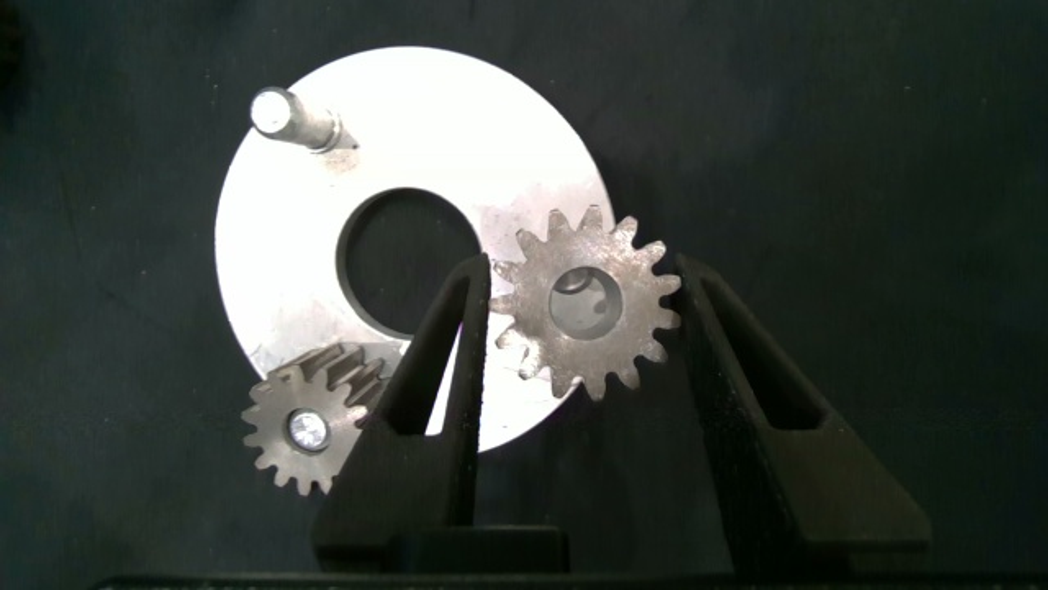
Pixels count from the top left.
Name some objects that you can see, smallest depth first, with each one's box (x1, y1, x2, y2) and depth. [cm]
1. metal pin: [251, 87, 344, 152], 14.4 cm
2. metal pin: [287, 410, 331, 452], 16.1 cm
3. silver metal disc: [216, 48, 614, 451], 16.7 cm

